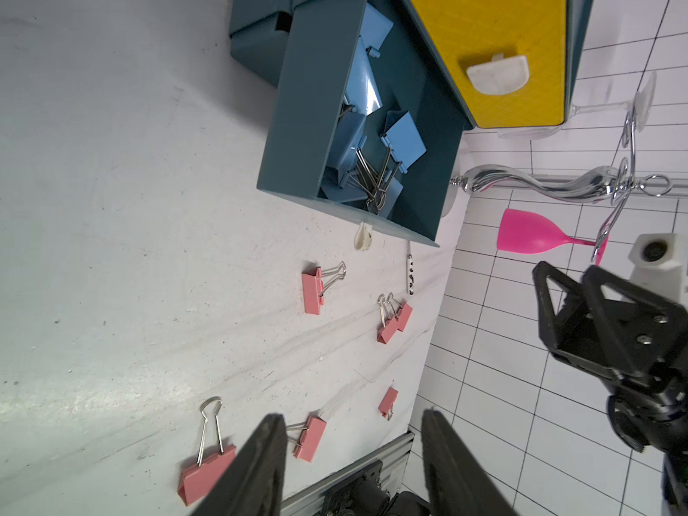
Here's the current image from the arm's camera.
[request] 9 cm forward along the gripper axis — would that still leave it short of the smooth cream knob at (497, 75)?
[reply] yep
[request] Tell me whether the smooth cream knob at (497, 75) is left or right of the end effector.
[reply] right
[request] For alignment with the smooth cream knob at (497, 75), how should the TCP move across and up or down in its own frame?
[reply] right by 10.1 cm; up by 10.3 cm
